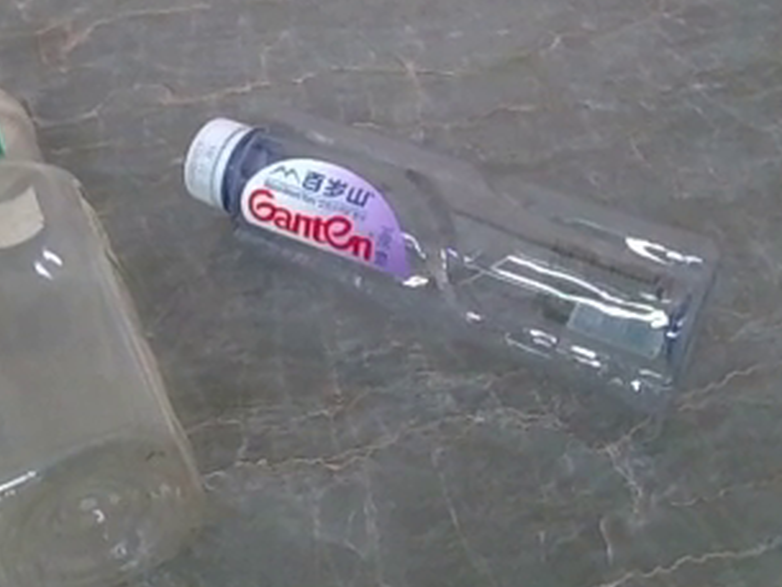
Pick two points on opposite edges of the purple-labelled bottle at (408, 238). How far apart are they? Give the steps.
Real size ≈ 17.9 cm
Edge pixels: (186, 167), (694, 330)
Size in the image = sqrt((694 - 186)^2 + (330 - 167)^2) = 534 px
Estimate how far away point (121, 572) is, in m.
0.272
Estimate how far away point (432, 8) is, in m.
0.481
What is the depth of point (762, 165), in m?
0.385
